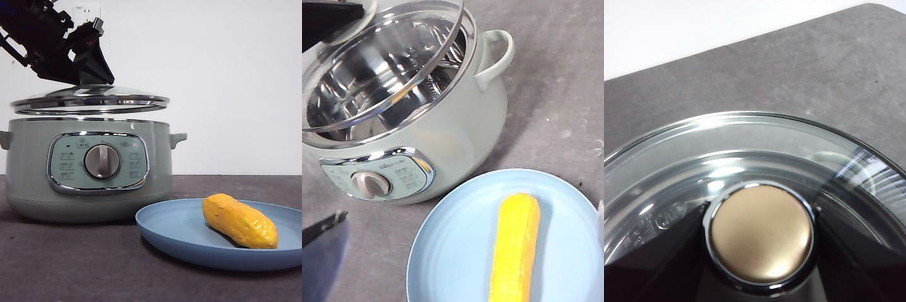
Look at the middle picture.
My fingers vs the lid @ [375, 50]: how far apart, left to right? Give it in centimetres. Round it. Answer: Left 13 cm
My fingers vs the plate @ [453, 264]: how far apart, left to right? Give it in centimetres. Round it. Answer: Left 2 cm
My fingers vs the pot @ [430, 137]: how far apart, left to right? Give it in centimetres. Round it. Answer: Left 4 cm
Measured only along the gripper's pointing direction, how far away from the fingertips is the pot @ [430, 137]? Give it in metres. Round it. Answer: 0.22 m
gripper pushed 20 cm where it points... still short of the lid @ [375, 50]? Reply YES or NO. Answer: YES
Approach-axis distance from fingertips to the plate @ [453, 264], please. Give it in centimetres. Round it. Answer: 19 cm
